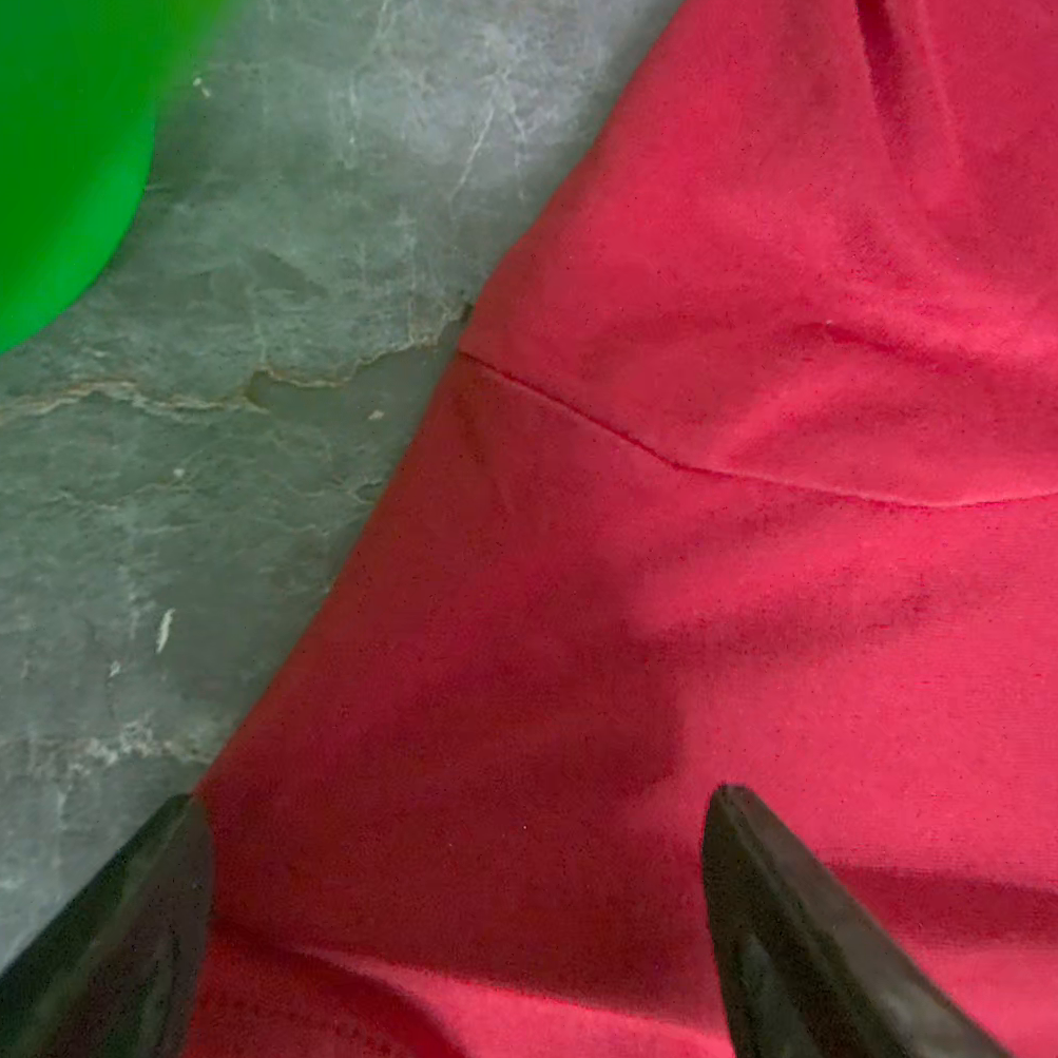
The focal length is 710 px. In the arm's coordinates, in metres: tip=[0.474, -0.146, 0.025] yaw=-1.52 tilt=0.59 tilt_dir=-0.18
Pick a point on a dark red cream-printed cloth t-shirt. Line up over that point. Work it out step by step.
Dark red cream-printed cloth t-shirt: pixel (871, 595)
Spot straight below the gripper: (445, 821)
Offset right in the picture ≈ 0.068 m
Offset up in the picture ≈ 0.029 m
Picture right, in the arm's axes = (cos(yaw), sin(yaw)) = (cos(-1.52), sin(-1.52)) = (0.051, -0.999)
Picture up, in the arm's axes = (-sin(yaw), cos(yaw)) = (0.999, 0.051)
Move = offset right * picture right + offset up * picture up = 0.068 * (0.051, -0.999) + 0.029 * (0.999, 0.051) = (0.032, -0.066) m
Goal = tip + move = (0.474, -0.146) + (0.032, -0.066) = (0.506, -0.212) m
Length of the move = sqrt(0.032^2 + (-0.066)^2) = 0.073 m
Already lined up (within 0.02 m)? 0.073 >= 0.02, so no
